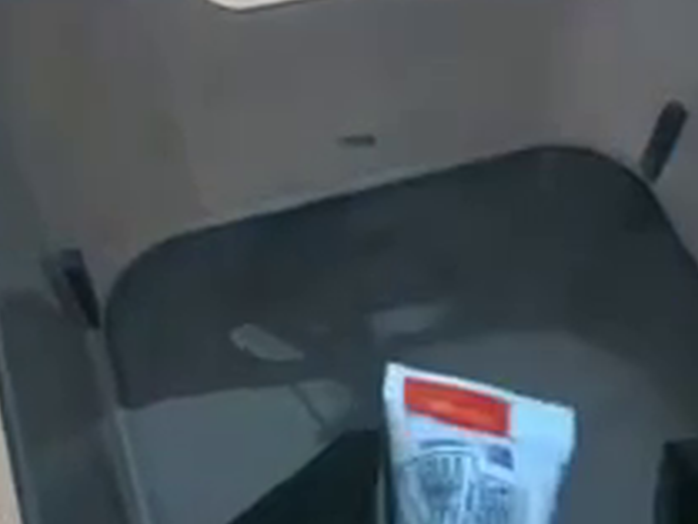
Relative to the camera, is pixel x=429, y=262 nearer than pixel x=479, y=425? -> no
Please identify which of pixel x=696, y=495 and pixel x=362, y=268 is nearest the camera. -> I'd say pixel x=696, y=495.
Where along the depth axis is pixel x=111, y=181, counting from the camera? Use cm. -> The depth is 19.8 centimeters.
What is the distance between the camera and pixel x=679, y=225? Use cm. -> Depth: 22.7 centimeters.
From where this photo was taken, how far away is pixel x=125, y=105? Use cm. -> Roughly 18.8 centimeters from the viewpoint.
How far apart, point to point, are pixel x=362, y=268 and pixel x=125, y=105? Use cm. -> It's about 6.0 centimeters.
